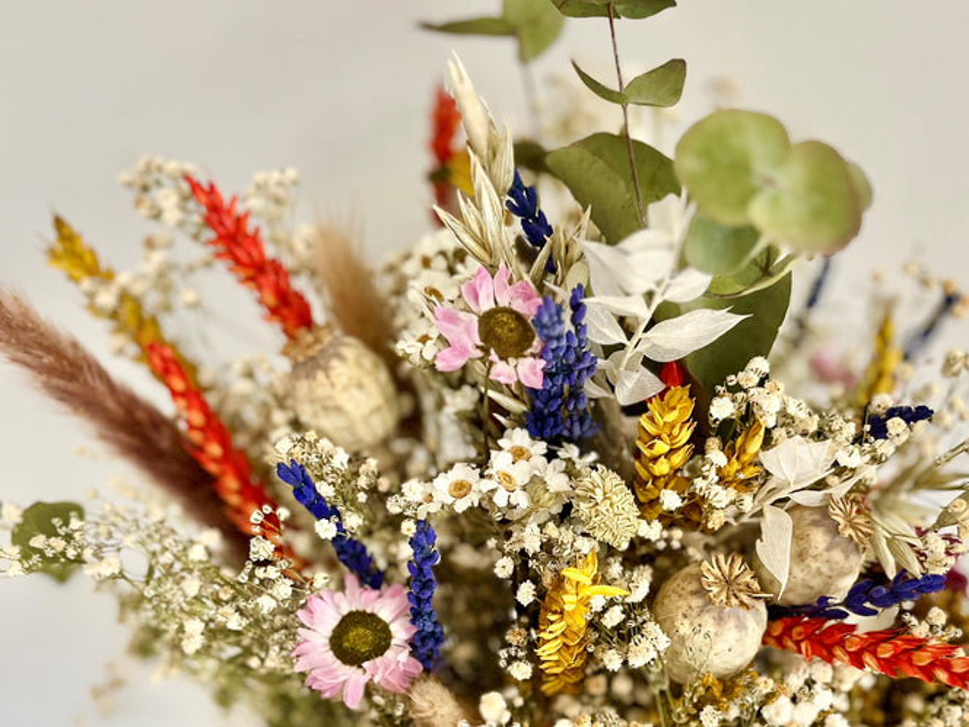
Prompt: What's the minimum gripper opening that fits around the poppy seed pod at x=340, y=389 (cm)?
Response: 2.8cm

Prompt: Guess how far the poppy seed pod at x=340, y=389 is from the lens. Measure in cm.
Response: 37.7cm

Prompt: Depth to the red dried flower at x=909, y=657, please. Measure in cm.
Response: 33.7cm

